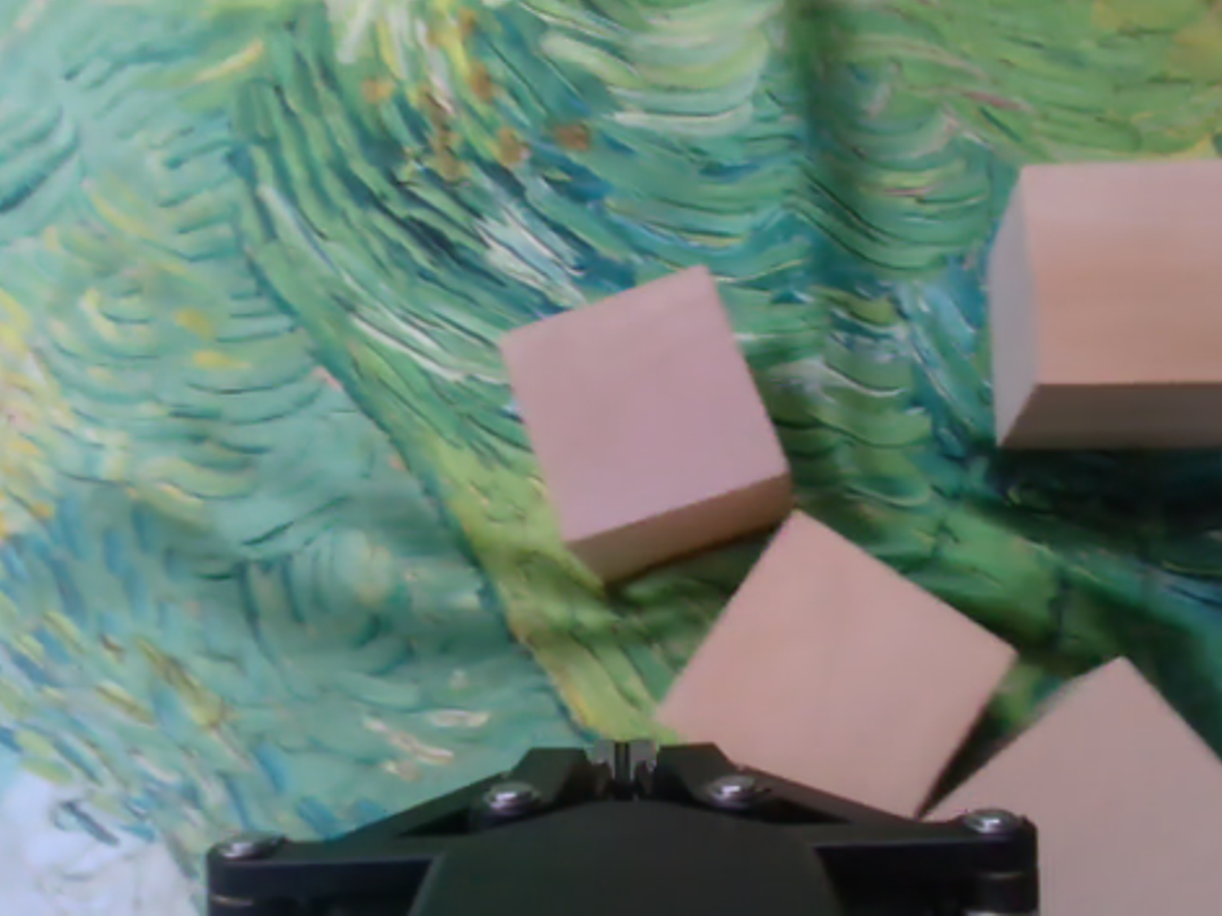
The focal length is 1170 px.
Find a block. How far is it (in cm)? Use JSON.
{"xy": [1140, 263], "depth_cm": 28.4}
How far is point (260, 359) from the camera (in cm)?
37.0
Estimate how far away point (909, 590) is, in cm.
27.1
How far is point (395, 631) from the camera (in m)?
0.34
